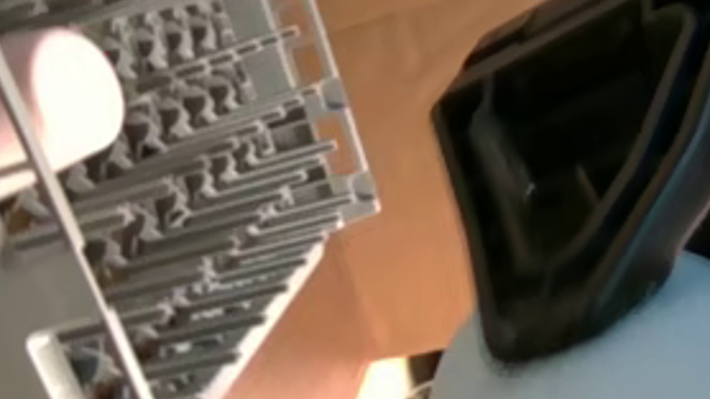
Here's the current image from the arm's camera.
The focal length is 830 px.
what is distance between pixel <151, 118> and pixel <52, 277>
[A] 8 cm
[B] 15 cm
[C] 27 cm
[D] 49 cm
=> [C]
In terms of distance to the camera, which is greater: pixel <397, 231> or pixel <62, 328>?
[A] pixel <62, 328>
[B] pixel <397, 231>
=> [B]
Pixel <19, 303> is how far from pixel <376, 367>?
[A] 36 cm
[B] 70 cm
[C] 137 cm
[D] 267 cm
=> [B]
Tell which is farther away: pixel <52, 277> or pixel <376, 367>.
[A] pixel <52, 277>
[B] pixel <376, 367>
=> [B]
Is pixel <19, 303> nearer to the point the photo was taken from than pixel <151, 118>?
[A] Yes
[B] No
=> [A]
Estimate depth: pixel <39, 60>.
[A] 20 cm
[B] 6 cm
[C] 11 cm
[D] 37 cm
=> [D]
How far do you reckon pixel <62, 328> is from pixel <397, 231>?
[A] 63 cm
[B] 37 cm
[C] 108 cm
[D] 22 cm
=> [A]
